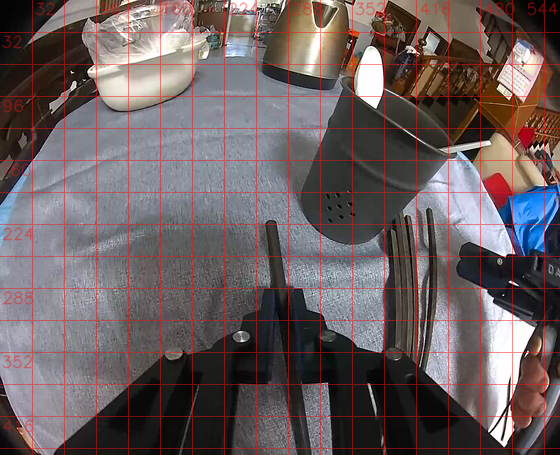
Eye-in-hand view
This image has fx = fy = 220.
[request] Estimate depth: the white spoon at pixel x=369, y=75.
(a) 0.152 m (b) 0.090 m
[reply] b
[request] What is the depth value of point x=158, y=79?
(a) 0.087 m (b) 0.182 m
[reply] b
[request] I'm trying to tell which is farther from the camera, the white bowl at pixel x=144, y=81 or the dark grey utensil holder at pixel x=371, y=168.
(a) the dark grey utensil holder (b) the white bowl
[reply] b
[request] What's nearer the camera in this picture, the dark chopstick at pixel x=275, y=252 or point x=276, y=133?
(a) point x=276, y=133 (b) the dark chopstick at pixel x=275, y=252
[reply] b
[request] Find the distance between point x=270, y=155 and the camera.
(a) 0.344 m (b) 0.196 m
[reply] b
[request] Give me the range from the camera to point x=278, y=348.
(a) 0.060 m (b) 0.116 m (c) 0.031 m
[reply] b
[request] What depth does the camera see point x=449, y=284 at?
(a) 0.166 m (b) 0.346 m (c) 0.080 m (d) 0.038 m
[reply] a
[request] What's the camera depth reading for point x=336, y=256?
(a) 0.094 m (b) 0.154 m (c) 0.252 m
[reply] b
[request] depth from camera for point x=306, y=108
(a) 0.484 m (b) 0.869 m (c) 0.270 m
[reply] c
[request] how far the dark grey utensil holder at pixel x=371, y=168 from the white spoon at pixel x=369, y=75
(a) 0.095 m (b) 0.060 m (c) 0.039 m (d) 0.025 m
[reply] b
